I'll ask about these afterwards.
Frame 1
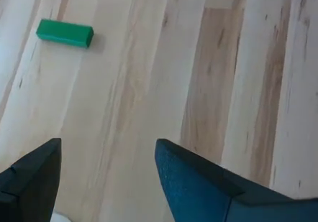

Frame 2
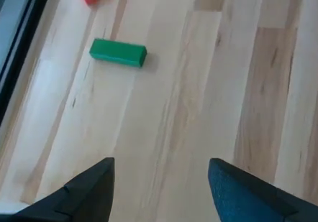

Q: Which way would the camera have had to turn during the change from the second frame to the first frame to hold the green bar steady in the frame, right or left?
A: left
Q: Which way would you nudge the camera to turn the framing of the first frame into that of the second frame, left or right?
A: left
